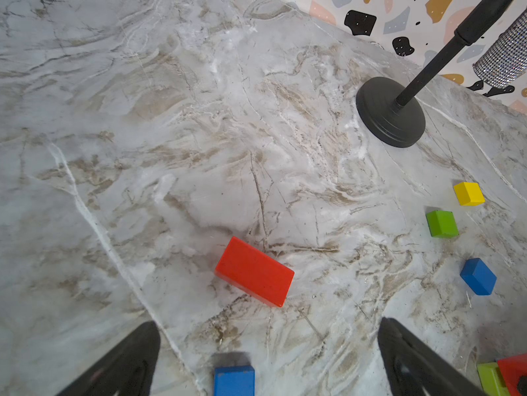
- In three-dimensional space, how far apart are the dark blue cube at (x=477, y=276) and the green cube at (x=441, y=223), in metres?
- approx. 0.069 metres
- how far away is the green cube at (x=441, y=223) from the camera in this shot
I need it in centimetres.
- approx. 28.0 centimetres
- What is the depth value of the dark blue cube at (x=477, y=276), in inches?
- approx. 10.6 inches
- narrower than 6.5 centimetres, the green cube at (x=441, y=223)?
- yes
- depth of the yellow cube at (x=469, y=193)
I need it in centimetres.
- approx. 31.6 centimetres
